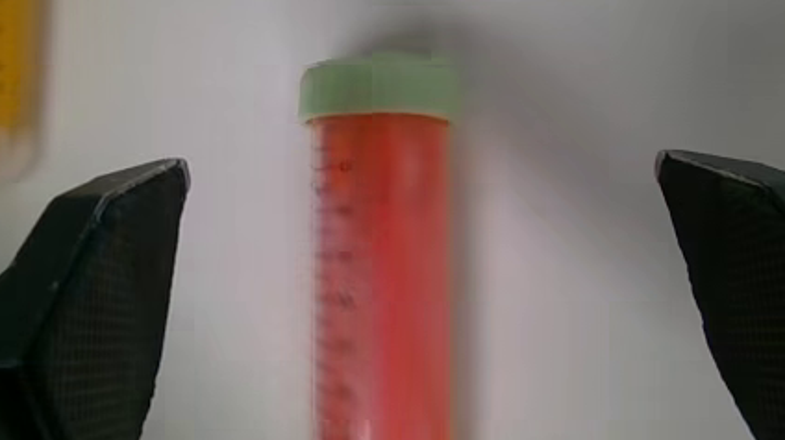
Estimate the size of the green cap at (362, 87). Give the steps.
Real size ≈ 3.4 cm
Opposite edges: (300, 88), (455, 86)
Size in the image = √((455 - 300)² + (88 - 86)²) = 155 px
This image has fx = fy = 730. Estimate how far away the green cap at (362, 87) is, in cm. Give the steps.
Distance from the camera = focal length × real size / size in the image = 730 × 3.4 / 155 = 16.0 cm
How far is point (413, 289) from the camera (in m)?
0.153
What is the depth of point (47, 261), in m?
0.069
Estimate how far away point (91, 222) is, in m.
0.074
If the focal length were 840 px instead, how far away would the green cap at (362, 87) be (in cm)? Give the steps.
Distance from the camera = focal length × real size / size in the image = 840 × 3.4 / 155 = 18.4 cm
